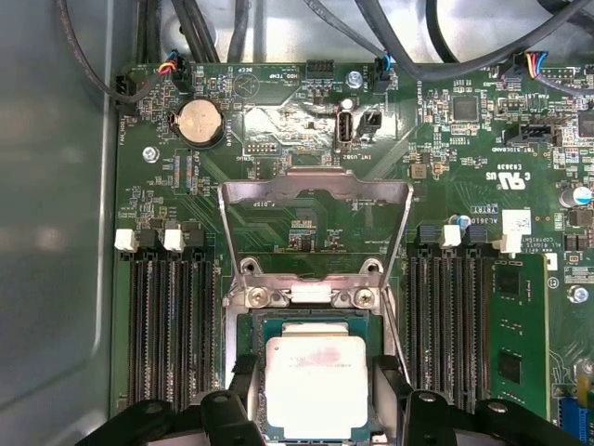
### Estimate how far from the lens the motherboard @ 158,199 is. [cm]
roughly 16.9 cm

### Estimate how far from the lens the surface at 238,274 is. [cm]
roughly 16.5 cm

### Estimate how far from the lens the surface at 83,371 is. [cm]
roughly 14.9 cm

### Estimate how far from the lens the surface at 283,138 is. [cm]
roughly 17.1 cm

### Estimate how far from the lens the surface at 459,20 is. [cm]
roughly 18.6 cm

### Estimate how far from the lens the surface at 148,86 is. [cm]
roughly 15.4 cm

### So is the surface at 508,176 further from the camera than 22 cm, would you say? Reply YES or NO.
NO

